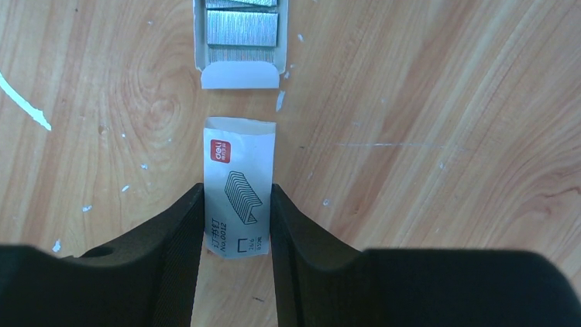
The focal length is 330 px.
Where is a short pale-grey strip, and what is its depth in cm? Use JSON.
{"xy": [240, 29], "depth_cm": 12.0}
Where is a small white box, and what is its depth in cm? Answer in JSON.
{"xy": [225, 75], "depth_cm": 12.2}
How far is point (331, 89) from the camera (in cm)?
14.1
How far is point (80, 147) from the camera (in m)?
0.143
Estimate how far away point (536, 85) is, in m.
0.145
